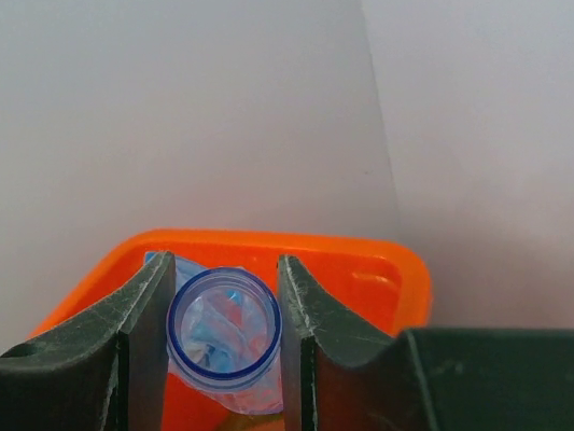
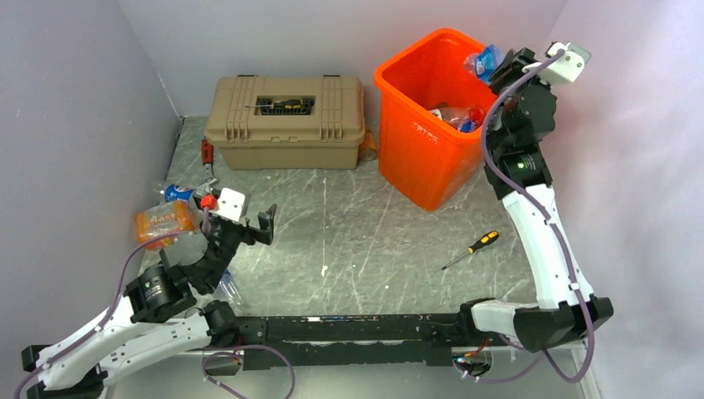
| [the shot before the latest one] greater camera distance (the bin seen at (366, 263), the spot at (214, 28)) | spot at (214, 28) |
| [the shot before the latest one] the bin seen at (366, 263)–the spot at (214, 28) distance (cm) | 28.5 |
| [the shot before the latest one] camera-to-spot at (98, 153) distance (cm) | 47.7 |
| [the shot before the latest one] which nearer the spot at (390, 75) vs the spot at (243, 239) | spot at (243, 239) |
